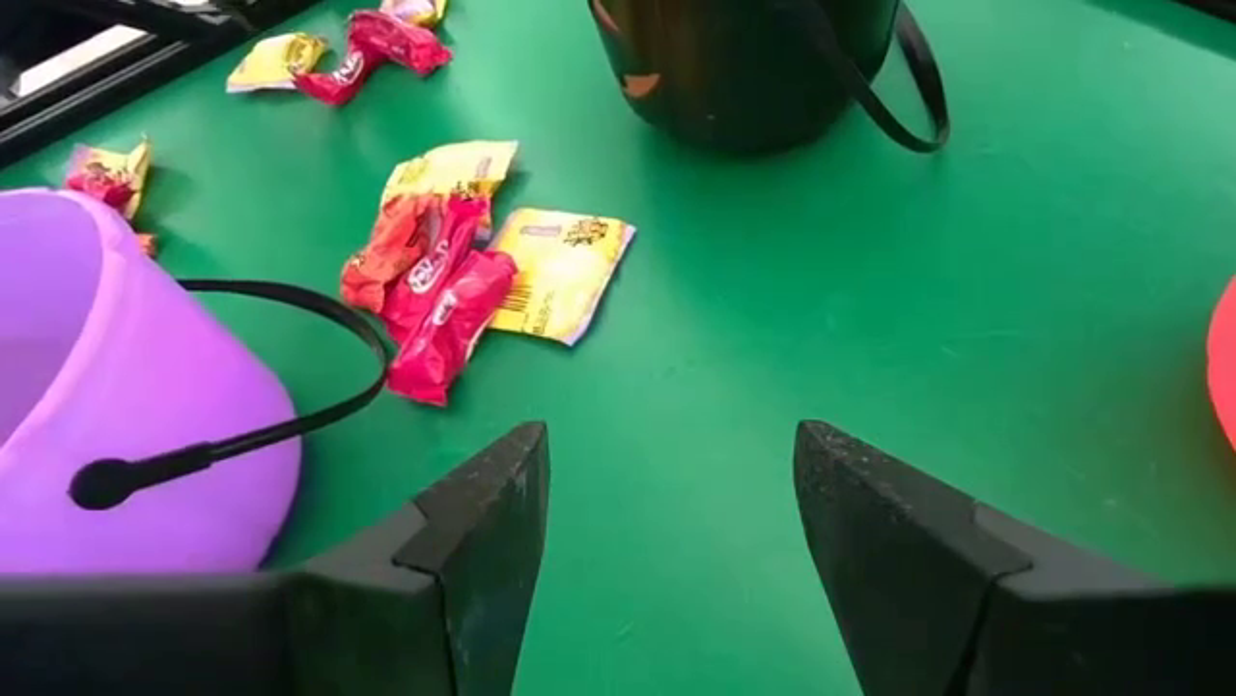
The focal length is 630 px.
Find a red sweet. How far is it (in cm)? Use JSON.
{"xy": [435, 350], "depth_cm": 30.0}
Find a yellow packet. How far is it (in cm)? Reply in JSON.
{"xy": [564, 248], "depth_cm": 33.1}
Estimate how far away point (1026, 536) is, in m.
0.07
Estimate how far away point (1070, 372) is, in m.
0.25
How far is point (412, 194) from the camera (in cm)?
37.1
